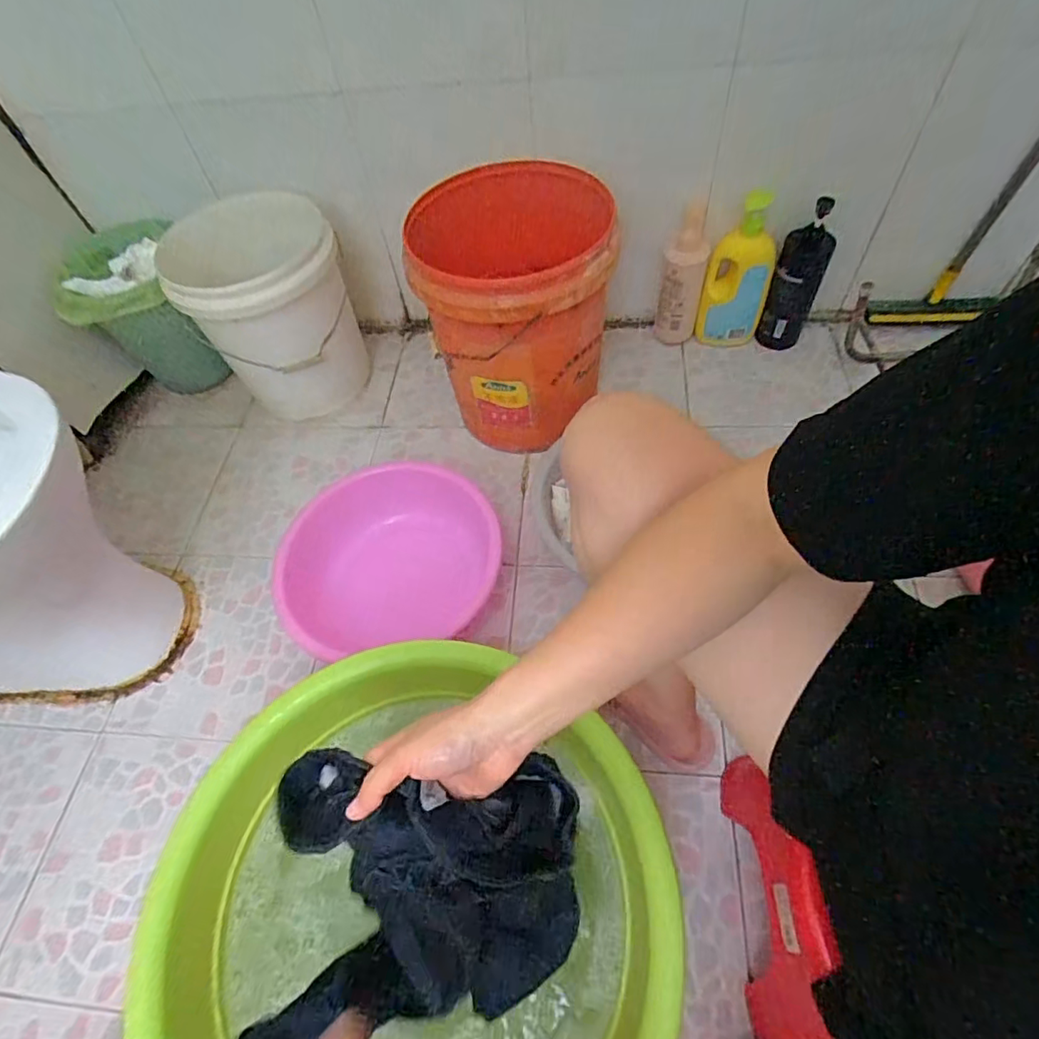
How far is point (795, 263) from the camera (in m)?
0.998
